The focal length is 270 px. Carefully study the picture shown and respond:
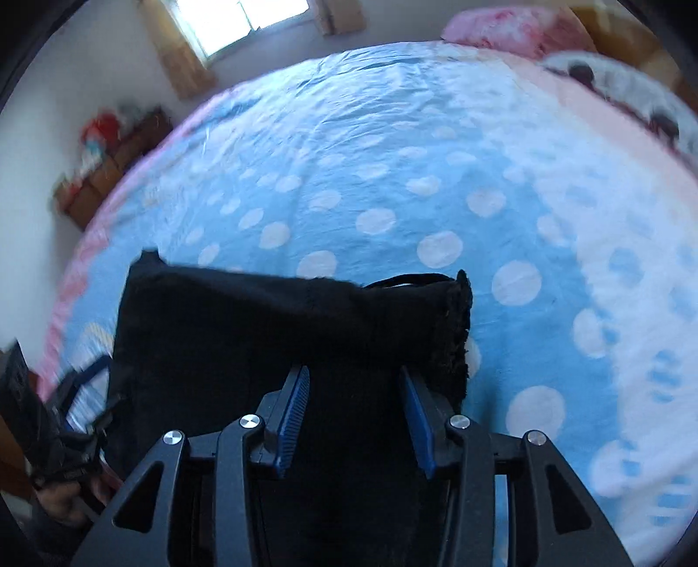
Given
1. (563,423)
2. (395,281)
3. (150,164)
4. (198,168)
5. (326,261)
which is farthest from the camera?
(150,164)

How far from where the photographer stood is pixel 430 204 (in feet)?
0.604

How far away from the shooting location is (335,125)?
1.031 feet

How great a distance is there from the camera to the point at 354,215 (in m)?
0.203

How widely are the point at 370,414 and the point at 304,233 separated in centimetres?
14.7

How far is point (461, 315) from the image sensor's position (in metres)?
0.117

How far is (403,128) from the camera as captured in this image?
0.885 ft

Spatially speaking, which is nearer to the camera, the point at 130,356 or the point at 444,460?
the point at 444,460

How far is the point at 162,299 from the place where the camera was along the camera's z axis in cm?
17.0

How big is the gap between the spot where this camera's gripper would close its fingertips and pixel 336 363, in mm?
11

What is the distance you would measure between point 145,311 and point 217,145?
43.5cm

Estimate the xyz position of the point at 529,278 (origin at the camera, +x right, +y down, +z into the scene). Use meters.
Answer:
(0.099, -0.012, 0.126)

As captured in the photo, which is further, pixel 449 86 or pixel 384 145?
pixel 449 86

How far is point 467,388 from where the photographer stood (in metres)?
0.115

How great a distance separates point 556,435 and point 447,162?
8.93 inches

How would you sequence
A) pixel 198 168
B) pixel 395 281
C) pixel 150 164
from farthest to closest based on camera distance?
pixel 150 164, pixel 198 168, pixel 395 281

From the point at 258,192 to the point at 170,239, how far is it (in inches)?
5.80

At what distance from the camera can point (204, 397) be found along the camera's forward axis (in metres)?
0.150

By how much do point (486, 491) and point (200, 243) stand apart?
32.1 cm

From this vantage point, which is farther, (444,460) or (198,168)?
(198,168)

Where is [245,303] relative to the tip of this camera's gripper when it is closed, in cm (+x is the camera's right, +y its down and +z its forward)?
(-5.9, -3.5, 0.9)

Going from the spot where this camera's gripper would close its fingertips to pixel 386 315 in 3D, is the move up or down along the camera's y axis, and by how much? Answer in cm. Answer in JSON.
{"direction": "up", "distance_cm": 2.9}

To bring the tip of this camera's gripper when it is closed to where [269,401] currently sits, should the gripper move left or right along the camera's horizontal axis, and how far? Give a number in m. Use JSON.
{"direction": "left", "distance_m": 0.032}

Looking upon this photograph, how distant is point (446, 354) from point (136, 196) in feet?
2.397

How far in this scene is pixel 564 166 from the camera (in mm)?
166

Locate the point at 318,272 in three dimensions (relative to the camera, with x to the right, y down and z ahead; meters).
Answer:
(-0.023, -0.019, 0.183)

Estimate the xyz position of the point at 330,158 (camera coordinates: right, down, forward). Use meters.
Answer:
(-0.024, -0.158, 0.269)
